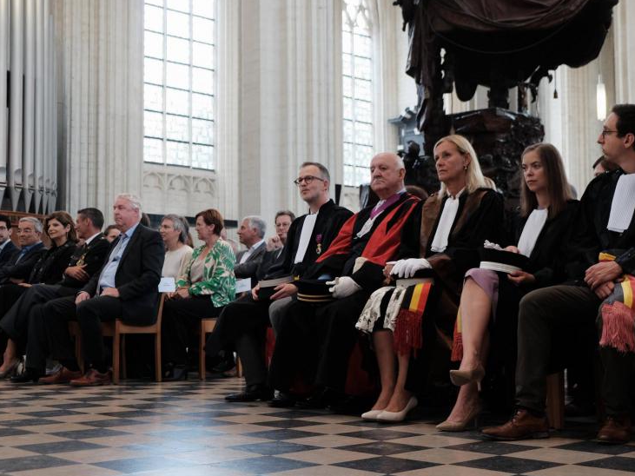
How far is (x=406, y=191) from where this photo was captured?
5469 millimetres

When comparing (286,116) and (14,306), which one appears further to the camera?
(286,116)

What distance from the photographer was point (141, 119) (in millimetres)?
17861

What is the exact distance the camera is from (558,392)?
412 cm

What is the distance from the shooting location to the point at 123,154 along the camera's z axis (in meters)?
17.3

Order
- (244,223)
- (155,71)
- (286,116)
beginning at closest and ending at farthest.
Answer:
(244,223) < (286,116) < (155,71)

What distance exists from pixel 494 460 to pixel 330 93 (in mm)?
10233

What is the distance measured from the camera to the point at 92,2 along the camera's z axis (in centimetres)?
1720

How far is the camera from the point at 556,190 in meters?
4.41

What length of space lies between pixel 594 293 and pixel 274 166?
8.86 m

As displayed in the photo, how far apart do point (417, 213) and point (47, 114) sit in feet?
41.2

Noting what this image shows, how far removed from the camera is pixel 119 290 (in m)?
6.97

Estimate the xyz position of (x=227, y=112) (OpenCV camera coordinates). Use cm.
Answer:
(-218, -303, 2133)

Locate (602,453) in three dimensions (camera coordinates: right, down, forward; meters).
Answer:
(1.07, 0.81, 3.32)

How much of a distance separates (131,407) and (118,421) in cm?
70

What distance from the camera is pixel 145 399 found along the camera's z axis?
556cm

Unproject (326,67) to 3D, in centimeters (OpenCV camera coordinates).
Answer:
(13, -250, 1297)

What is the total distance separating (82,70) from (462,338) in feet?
46.7

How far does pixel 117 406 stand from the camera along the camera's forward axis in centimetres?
512

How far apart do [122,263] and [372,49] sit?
63.4 ft

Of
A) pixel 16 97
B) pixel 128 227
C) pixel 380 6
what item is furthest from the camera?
pixel 380 6

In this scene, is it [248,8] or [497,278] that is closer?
[497,278]

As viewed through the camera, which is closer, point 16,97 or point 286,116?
point 286,116
